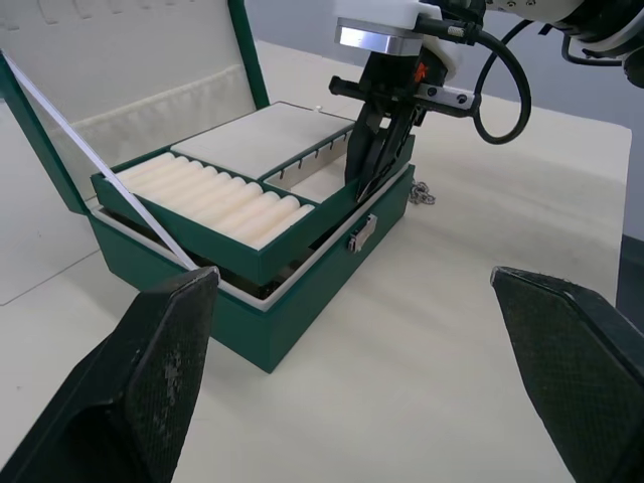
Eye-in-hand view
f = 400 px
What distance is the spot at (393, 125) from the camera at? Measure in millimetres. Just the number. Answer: 282
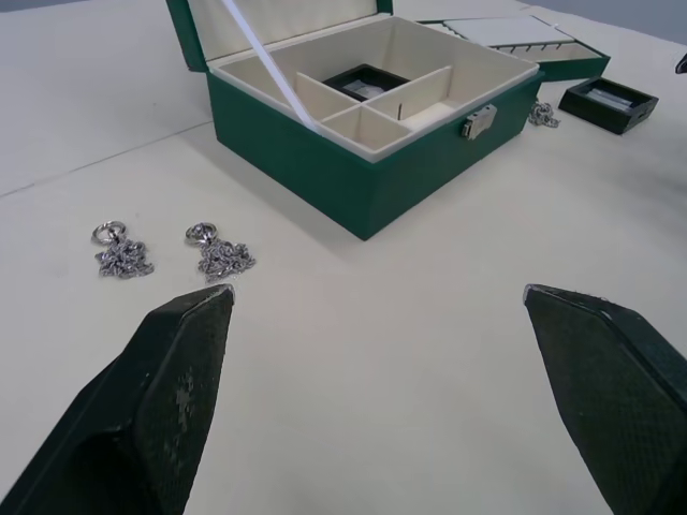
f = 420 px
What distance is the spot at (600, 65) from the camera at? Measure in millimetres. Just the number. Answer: 488
